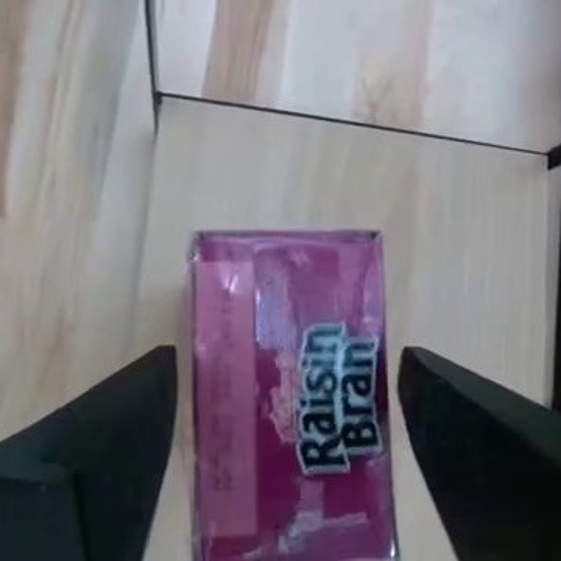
Current distance from fingertips to the pink Raisin Bran carton located at 292,438?
1.8 cm
